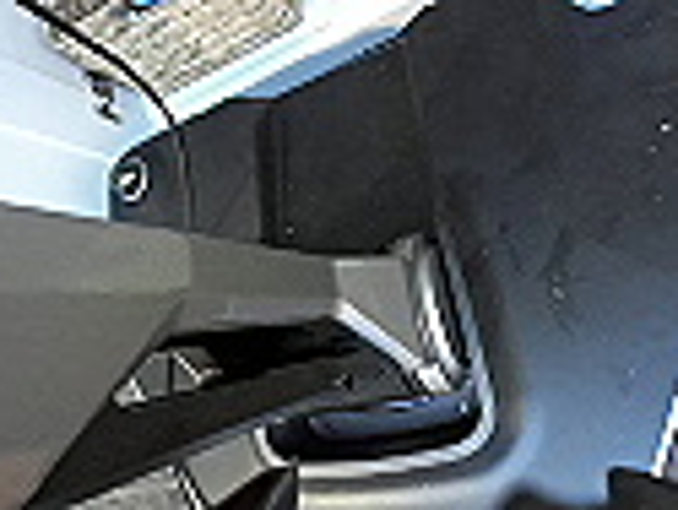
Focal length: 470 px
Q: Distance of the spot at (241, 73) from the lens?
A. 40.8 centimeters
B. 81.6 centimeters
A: B.
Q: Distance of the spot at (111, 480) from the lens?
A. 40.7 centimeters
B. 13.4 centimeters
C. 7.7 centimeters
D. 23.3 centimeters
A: B.
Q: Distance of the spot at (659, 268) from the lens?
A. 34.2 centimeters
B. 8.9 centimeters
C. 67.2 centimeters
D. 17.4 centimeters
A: A.
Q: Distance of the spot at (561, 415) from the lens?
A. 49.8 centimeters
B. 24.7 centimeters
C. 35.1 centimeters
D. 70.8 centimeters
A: C.
